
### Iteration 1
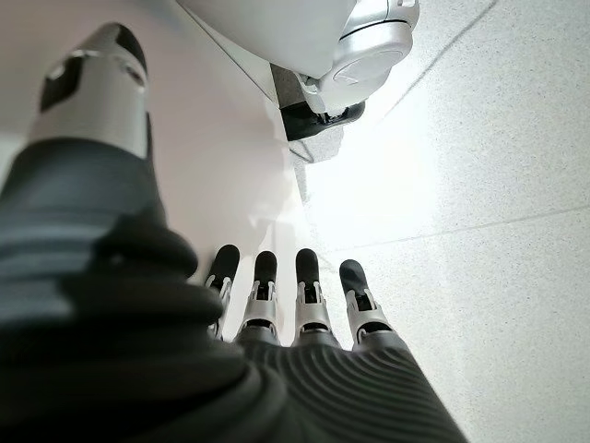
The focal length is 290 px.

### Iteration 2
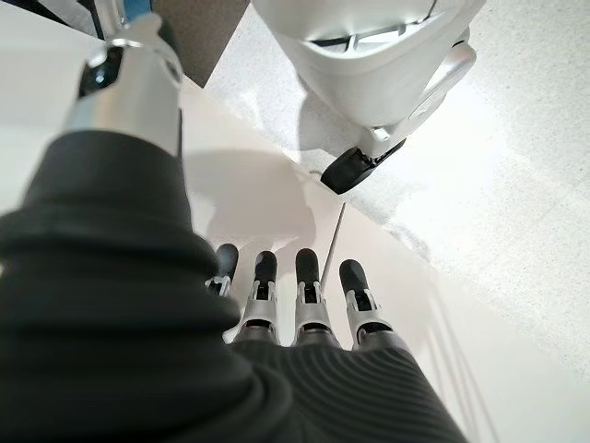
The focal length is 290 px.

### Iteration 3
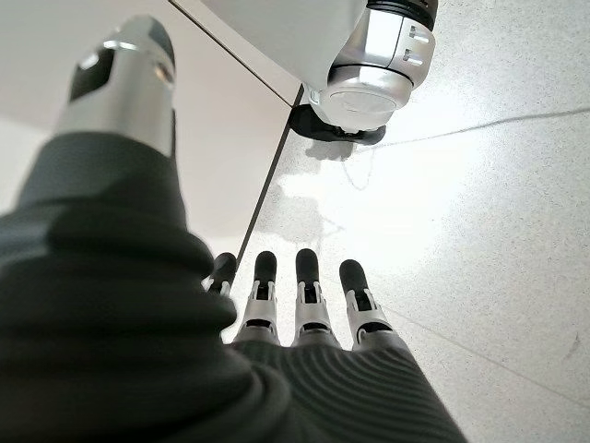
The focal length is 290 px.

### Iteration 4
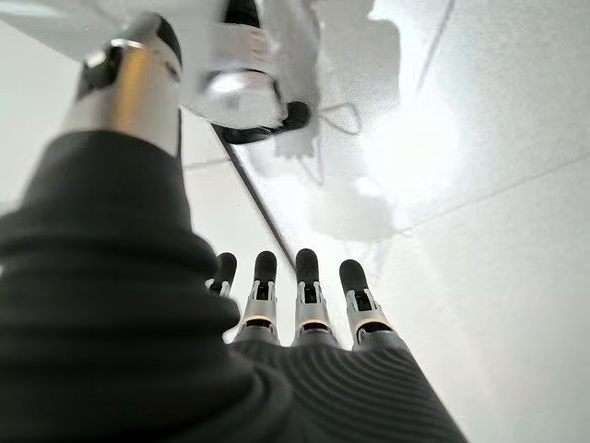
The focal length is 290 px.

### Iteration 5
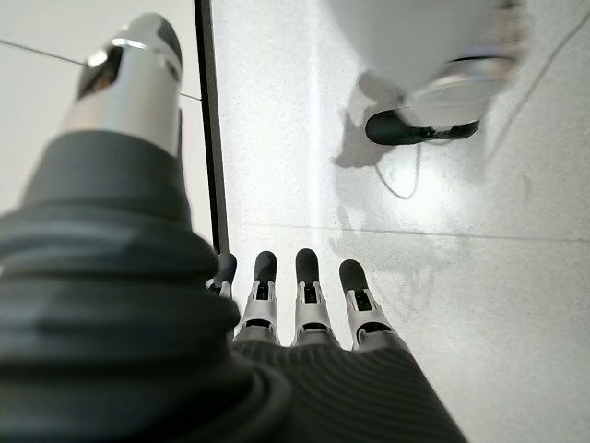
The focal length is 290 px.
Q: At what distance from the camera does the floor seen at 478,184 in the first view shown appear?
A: Maybe 54.6 cm.
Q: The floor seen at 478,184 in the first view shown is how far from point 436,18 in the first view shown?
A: Estimated: 30.8 cm.
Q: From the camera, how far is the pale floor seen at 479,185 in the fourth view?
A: Maybe 49.4 cm.
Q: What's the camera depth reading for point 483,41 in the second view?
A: The camera is 51.7 cm from point 483,41 in the second view.
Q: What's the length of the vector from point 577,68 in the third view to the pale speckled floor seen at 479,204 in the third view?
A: Best guess: 25.5 cm.
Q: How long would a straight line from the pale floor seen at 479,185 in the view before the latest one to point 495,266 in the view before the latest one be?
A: approx 14.5 cm
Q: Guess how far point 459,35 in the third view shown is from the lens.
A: 51.1 cm, roughly.
